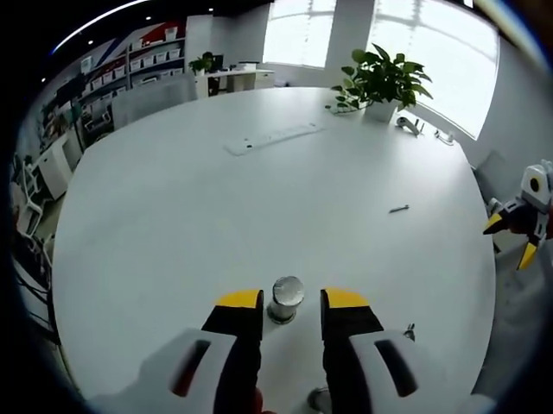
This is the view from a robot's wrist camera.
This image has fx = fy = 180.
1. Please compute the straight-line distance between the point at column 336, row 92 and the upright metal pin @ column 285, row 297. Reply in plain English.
The point at column 336, row 92 and the upright metal pin @ column 285, row 297 are 1.402 m apart.
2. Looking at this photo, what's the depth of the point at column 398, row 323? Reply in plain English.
The point at column 398, row 323 lies at roughly 0.140 m from the camera.
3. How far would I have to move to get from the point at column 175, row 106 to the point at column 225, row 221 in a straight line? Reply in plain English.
The distance from the point at column 175, row 106 to the point at column 225, row 221 is 0.735 m.
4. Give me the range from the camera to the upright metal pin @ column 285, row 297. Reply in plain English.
From the lens, the upright metal pin @ column 285, row 297 is about 0.098 m away.
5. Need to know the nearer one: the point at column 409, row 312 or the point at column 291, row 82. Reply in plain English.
In the depth comparison of the point at column 409, row 312 and the point at column 291, row 82, the closer one is the point at column 409, row 312.
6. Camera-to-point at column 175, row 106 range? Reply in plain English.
Along the camera's viewing axis, the point at column 175, row 106 is 0.587 m out.
